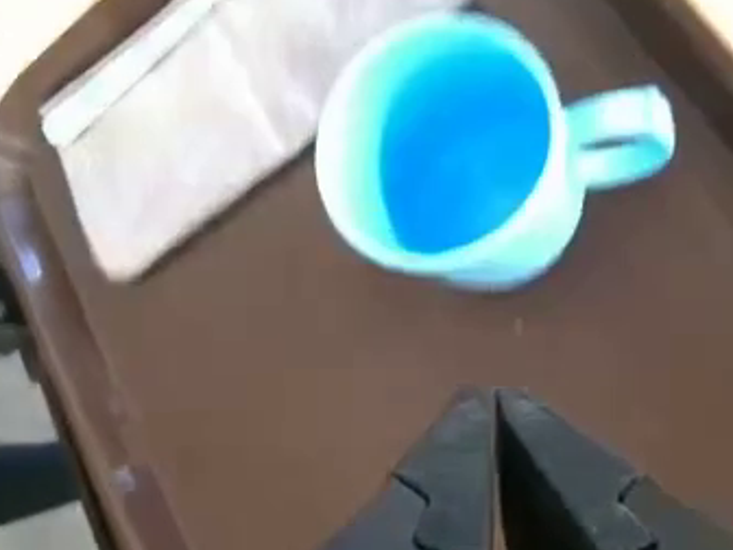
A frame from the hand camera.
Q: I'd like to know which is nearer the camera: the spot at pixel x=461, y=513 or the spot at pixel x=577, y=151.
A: the spot at pixel x=461, y=513
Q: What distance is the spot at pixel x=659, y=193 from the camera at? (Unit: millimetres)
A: 291 millimeters
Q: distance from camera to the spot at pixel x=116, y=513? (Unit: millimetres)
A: 365 millimeters
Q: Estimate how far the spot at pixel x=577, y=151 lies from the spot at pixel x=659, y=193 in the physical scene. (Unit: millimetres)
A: 56 millimeters
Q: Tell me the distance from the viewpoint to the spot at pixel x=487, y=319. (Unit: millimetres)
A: 315 millimeters
